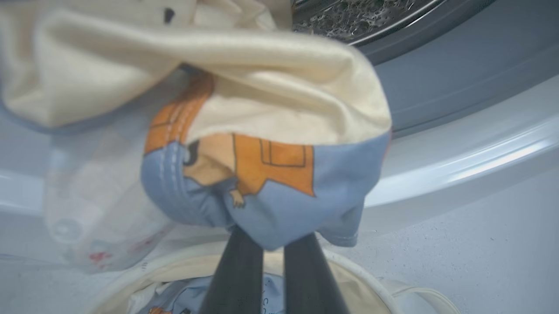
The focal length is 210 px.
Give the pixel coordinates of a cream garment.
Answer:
(262,78)

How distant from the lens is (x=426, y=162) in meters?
0.173

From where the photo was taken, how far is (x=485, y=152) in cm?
16.3
